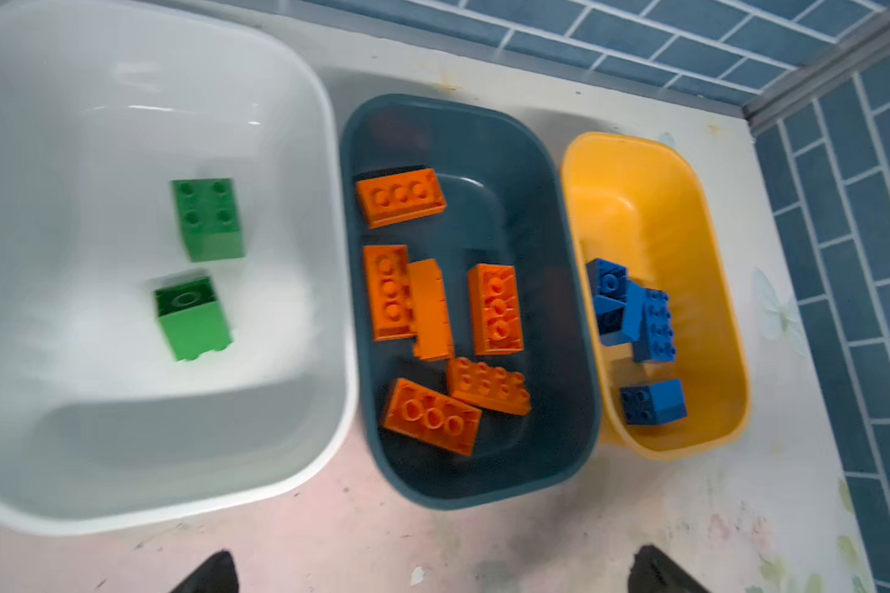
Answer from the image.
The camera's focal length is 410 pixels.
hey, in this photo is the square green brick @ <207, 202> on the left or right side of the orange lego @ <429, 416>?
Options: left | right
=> left
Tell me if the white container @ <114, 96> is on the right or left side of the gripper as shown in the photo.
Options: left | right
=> left
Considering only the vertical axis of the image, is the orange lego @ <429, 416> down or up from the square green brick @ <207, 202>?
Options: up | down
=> down
